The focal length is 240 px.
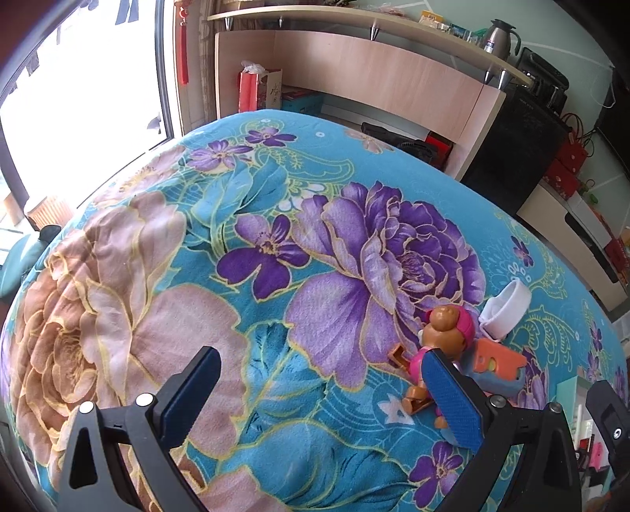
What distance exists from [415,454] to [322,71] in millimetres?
1575

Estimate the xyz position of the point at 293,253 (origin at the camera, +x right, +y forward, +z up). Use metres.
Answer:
(-0.019, 0.181, 0.018)

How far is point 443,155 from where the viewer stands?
1076mm

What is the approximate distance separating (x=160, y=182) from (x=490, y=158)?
124.6cm

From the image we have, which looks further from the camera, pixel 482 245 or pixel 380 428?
pixel 482 245

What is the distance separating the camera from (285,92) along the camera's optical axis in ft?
3.58

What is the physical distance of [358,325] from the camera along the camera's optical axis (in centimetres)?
16.1

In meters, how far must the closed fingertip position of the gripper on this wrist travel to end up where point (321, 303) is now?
0.04

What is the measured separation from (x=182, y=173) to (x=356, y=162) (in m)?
0.20

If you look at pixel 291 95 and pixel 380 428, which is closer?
pixel 380 428

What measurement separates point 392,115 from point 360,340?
1533 mm

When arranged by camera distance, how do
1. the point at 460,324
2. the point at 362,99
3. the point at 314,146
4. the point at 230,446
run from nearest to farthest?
1. the point at 230,446
2. the point at 460,324
3. the point at 314,146
4. the point at 362,99

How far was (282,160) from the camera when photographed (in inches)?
9.80

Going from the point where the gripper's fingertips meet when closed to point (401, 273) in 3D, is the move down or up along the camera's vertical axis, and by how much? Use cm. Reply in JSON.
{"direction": "up", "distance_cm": 3.8}

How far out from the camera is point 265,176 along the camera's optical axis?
228mm

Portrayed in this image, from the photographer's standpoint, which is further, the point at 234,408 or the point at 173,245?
the point at 173,245

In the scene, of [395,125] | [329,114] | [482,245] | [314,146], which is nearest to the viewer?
[482,245]

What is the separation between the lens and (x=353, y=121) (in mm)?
1340

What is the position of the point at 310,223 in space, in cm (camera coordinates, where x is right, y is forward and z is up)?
(-0.8, 20.0, 4.5)

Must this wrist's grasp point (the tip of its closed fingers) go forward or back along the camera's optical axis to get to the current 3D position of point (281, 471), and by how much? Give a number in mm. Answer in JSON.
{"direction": "back", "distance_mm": 29}

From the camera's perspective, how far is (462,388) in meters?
0.07

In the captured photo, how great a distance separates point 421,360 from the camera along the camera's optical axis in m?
0.14

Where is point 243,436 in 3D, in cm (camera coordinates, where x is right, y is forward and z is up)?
(-4.3, 11.1, -9.0)

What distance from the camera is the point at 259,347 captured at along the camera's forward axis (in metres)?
0.14

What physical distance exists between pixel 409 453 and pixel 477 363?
3.01 inches

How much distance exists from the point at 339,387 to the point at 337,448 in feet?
0.13

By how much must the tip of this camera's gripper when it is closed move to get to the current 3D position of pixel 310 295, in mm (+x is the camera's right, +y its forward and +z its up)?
(-6, 36, 23)
